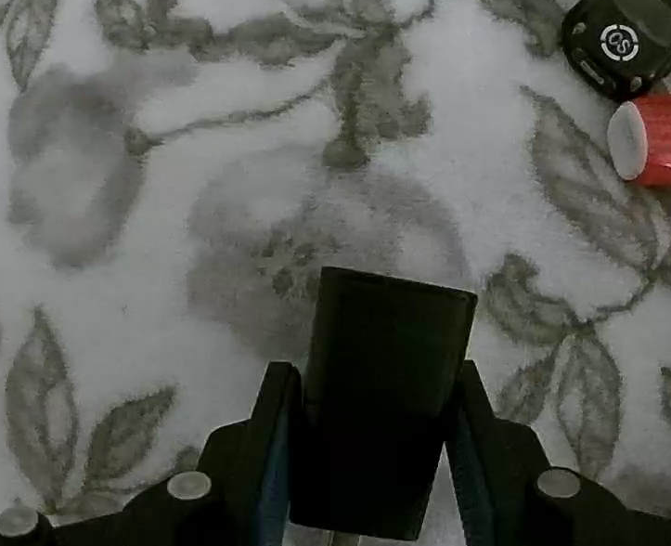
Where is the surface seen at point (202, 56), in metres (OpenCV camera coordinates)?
(-0.040, -0.063, 0.156)

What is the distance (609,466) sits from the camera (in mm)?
136

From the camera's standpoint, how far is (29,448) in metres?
0.142

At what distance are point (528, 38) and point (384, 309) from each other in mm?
107

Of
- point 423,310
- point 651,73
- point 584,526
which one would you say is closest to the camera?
point 584,526

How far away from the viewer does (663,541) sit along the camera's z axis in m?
0.064

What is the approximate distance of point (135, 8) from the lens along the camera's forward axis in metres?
0.159

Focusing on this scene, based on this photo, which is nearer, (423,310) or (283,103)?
(423,310)

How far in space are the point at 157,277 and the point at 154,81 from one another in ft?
0.189

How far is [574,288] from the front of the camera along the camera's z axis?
0.143m

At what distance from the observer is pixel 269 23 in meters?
0.157

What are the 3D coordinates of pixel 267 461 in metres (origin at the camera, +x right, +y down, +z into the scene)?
(-0.010, 0.028, 0.083)

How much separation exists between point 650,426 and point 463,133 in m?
0.097

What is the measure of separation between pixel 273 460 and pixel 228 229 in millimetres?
77

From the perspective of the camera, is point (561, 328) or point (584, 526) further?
point (561, 328)

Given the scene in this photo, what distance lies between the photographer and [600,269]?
0.469 feet

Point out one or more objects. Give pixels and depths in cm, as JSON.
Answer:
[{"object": "toy car", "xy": [647, 15], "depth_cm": 13.3}, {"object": "floral blanket", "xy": [90, 59], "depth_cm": 15.7}, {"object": "black charger", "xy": [382, 384], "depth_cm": 9.5}]

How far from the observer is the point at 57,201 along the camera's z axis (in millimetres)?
151
